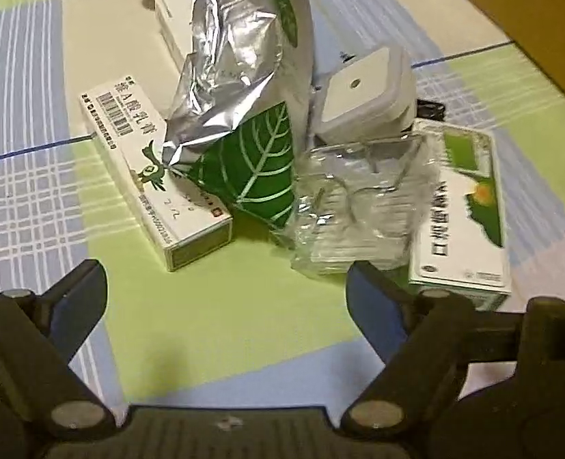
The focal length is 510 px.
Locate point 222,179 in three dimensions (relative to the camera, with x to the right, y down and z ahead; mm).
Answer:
(-30, -25, 252)

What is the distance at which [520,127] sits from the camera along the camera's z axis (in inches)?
13.57

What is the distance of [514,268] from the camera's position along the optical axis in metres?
0.28

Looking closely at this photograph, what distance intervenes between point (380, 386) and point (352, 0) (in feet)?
1.32

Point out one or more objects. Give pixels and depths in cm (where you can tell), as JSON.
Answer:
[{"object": "silver foil bag", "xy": [240, 71], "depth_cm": 26.4}, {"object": "crumpled clear wrapper", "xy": [356, 207]}, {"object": "long white box", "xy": [158, 173], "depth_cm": 26.2}]

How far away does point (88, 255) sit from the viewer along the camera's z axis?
26.2 centimetres

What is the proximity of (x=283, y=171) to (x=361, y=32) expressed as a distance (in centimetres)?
18.1

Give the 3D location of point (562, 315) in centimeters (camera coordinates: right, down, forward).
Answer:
(5.5, 1.9, 8.9)

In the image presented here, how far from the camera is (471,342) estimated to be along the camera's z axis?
0.09m

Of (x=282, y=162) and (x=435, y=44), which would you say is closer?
(x=282, y=162)

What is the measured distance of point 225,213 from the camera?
255mm

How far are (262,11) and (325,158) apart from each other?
0.303ft

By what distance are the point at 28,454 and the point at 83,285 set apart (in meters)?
0.07

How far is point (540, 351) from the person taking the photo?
79mm

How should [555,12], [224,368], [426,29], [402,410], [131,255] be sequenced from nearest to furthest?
1. [402,410]
2. [224,368]
3. [131,255]
4. [555,12]
5. [426,29]

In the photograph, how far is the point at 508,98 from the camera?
0.36 metres

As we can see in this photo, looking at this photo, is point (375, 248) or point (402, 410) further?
point (375, 248)

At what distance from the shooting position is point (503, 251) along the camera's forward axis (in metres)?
0.25
